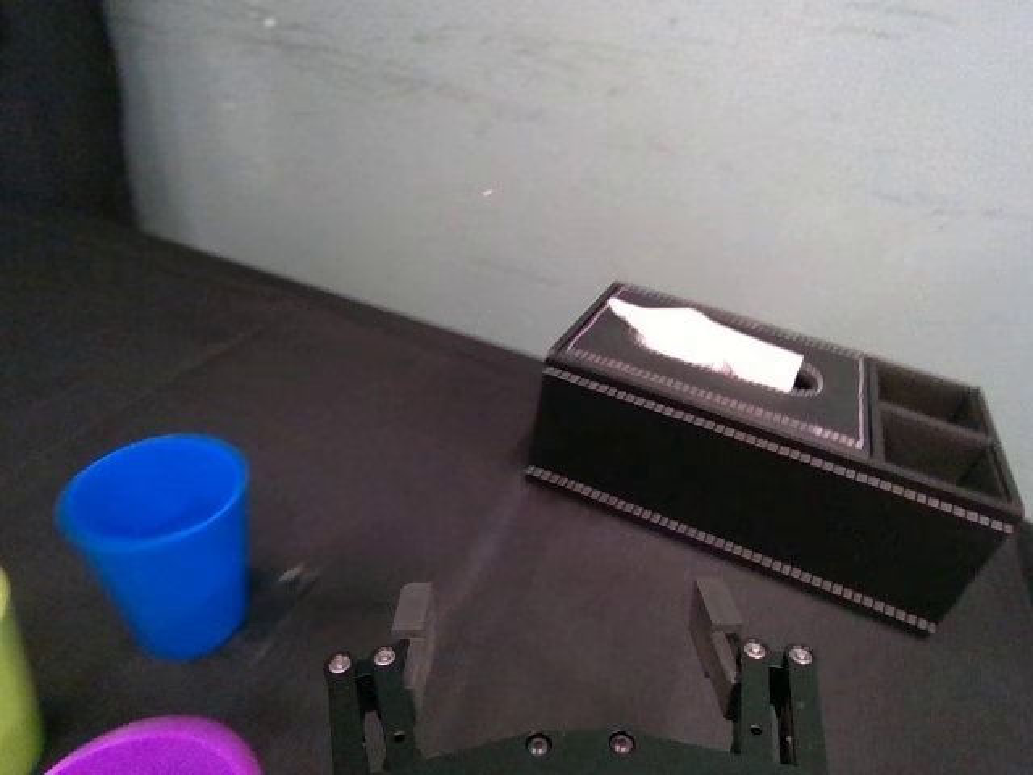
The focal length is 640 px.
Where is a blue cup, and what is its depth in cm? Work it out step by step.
Pixel: (155, 517)
Edges: (151, 438), (151, 653)
Size in pixels = 653 - 438 = 215 px
Actual size ≈ 9.2 cm
Distance from the camera = focal length · actual size / size in pixels = 640 · 9.2 / 215 = 27.4 cm
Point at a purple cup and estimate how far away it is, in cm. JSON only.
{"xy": [170, 743], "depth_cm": 17.3}
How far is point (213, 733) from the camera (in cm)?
17.7
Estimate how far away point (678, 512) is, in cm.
36.6
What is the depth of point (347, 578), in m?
0.326
